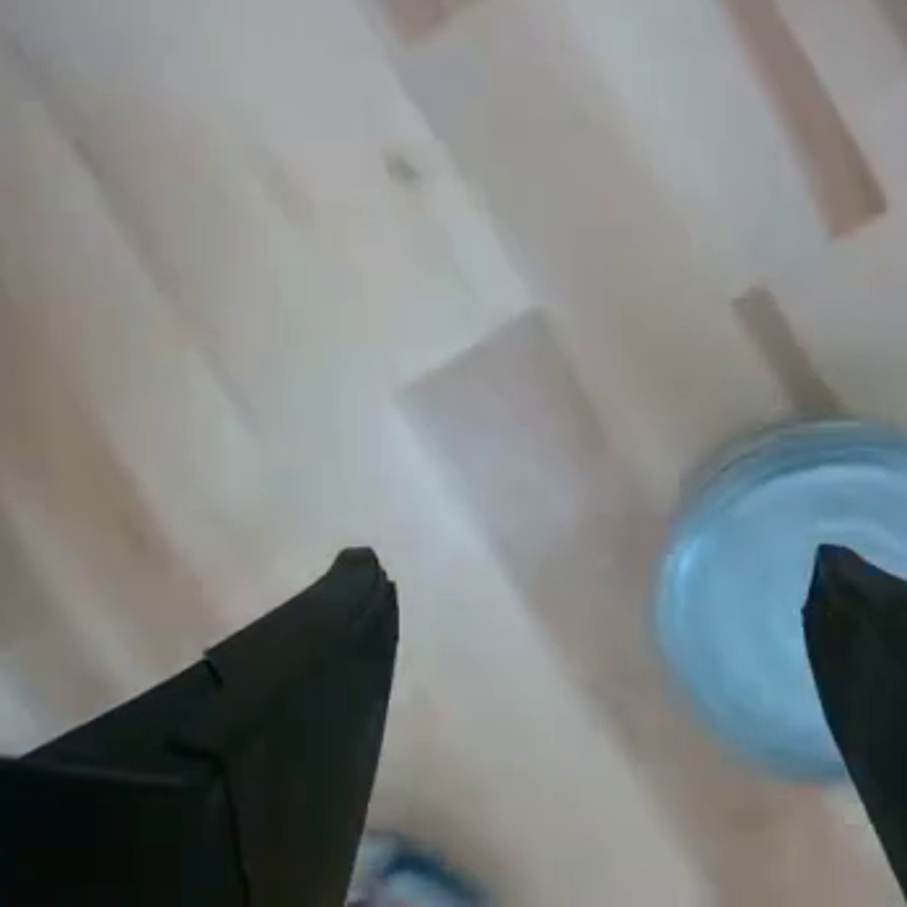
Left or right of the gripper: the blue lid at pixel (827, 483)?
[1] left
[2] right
[2]
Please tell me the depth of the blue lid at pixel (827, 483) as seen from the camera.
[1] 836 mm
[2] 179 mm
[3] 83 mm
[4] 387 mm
[2]
